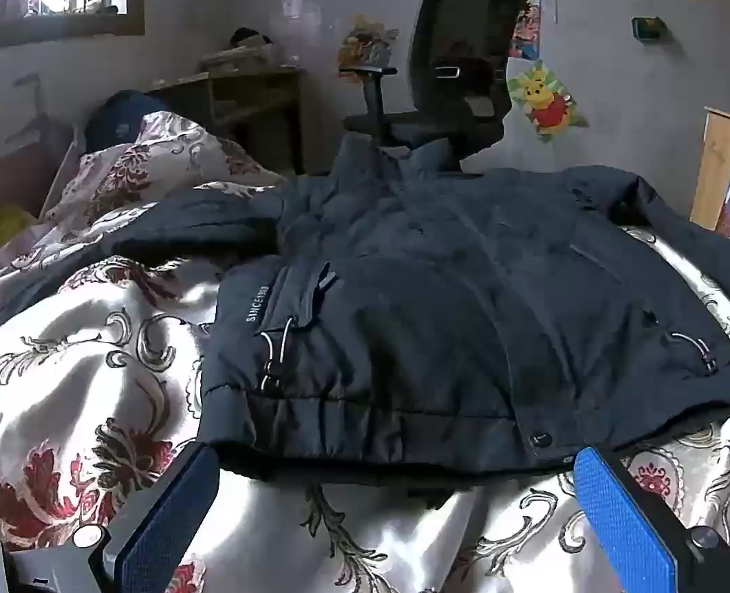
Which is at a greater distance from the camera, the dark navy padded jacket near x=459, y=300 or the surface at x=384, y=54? The surface at x=384, y=54
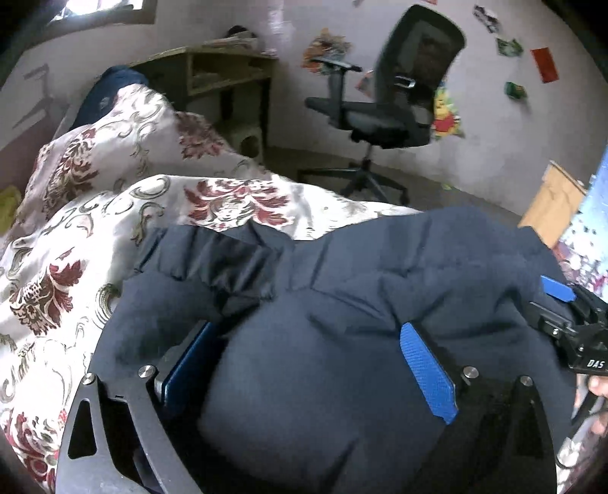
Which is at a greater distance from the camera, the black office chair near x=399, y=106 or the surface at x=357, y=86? The surface at x=357, y=86
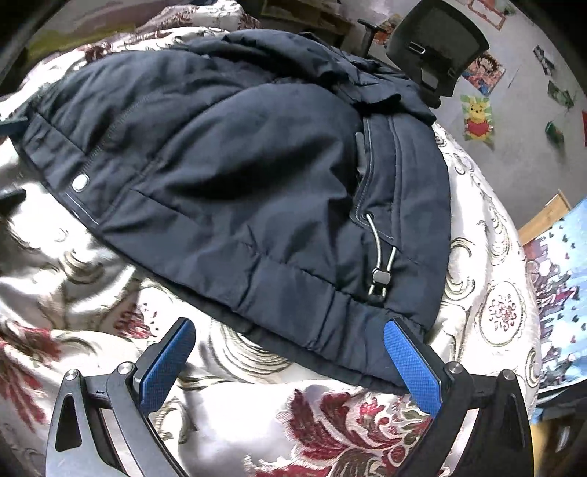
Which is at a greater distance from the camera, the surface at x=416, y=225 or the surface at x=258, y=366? The surface at x=416, y=225
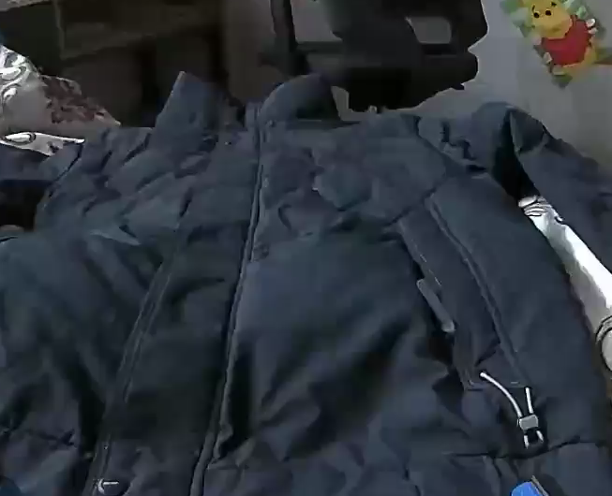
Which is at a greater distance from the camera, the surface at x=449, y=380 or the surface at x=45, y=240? The surface at x=45, y=240
